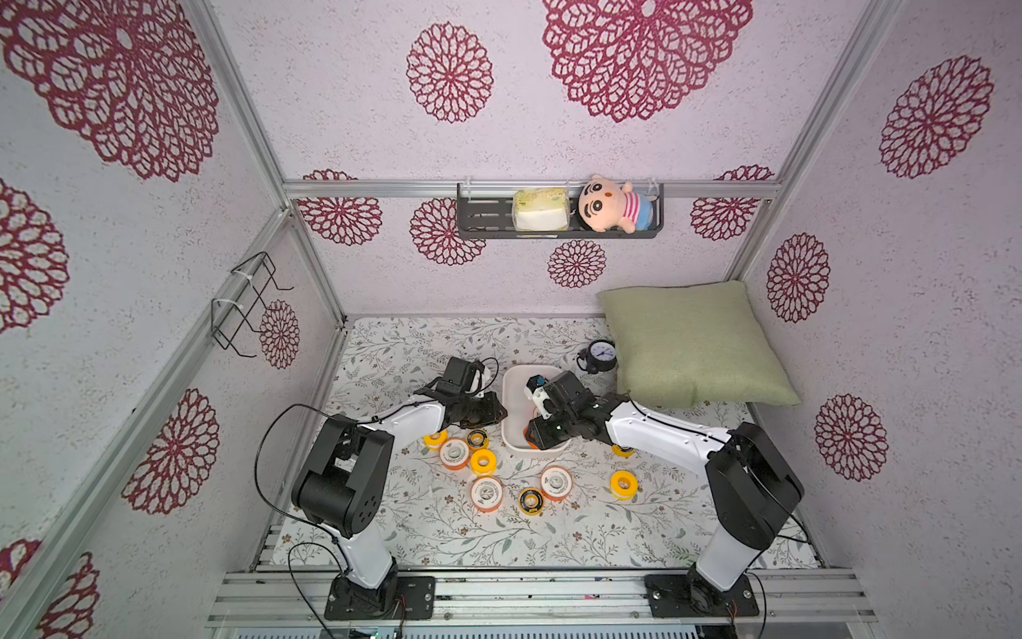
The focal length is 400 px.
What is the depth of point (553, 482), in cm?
89.8
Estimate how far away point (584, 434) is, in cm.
67.4
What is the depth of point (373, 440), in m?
0.496
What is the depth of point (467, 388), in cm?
79.1
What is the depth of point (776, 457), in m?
0.493
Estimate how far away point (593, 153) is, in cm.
91.2
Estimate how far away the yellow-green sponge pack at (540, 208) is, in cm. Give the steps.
True span: about 13.8 cm
Edge pixels: (511, 208), (570, 208)
Span in the image = 570 - 511 = 59 px
Depth = focal length * true span / span in the image = 400 * 13.8 / 59 = 93.6 cm
